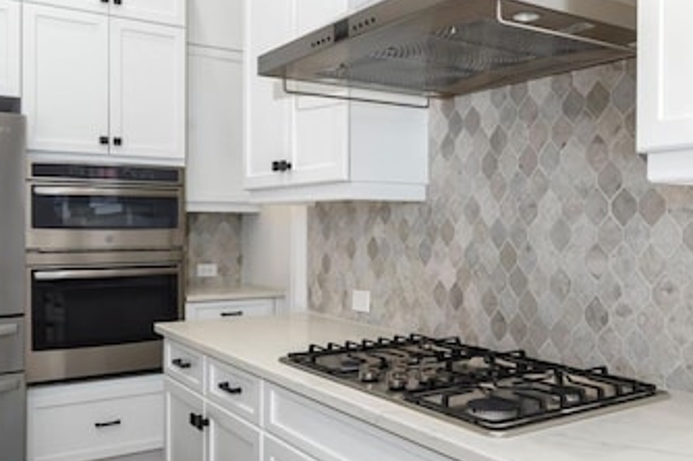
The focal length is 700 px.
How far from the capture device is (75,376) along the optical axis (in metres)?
3.55

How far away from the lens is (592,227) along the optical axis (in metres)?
1.73

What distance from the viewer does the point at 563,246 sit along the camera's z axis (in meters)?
1.82

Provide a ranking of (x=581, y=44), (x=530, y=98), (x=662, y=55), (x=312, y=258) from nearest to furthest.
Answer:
(x=662, y=55)
(x=581, y=44)
(x=530, y=98)
(x=312, y=258)

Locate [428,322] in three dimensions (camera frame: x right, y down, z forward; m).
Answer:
(0.28, 0.31, 2.37)

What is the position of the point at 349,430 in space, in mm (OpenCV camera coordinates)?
(11, 445, 1568)

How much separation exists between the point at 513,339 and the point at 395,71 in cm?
84

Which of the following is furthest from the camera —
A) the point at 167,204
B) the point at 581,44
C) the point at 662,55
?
the point at 167,204

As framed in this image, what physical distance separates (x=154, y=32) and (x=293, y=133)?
159 cm

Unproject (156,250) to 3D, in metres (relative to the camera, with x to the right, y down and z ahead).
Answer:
(-0.95, 0.10, 3.72)

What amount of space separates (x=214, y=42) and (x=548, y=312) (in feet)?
9.24

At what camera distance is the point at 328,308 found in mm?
2983

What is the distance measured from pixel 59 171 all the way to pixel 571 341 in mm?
2635

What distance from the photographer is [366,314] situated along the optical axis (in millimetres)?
2731

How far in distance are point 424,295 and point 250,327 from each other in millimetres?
689

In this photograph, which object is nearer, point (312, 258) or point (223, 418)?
point (223, 418)

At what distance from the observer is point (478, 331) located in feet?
7.02

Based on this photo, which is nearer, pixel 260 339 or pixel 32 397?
pixel 260 339

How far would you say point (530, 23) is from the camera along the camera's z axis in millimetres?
1454

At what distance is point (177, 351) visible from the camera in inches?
102

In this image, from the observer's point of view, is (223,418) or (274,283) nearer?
(223,418)

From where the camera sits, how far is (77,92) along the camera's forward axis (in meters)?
3.59

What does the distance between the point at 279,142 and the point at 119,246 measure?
1.33 meters
